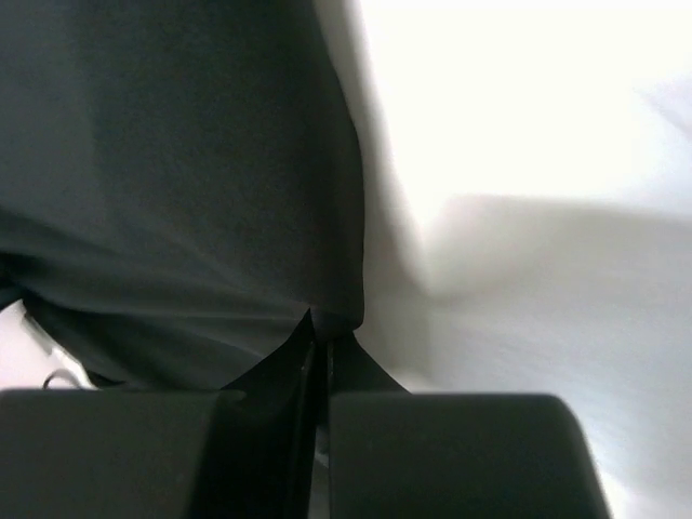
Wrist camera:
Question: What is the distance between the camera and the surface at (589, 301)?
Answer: 84 mm

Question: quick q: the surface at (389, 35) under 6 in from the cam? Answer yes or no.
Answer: Yes

